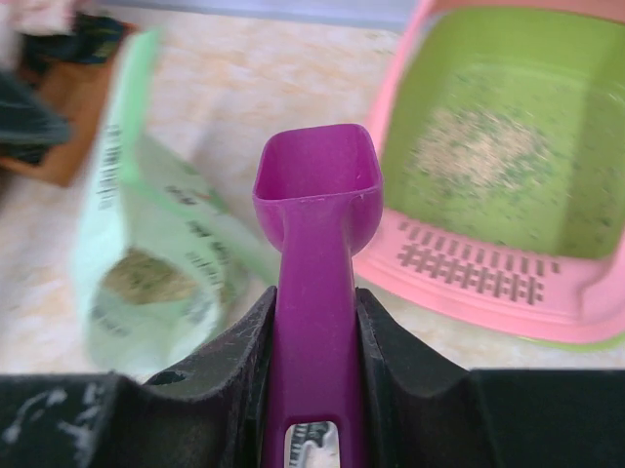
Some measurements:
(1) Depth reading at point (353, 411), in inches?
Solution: 3.8 inches
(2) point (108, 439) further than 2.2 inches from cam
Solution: No
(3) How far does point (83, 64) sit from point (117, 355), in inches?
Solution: 19.8 inches
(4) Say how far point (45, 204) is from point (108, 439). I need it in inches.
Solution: 27.0 inches
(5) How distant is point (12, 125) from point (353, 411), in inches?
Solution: 14.1 inches
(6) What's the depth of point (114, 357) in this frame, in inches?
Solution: 11.9 inches
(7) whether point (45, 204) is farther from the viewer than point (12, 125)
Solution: Yes
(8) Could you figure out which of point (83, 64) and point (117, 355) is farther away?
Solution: Point (83, 64)
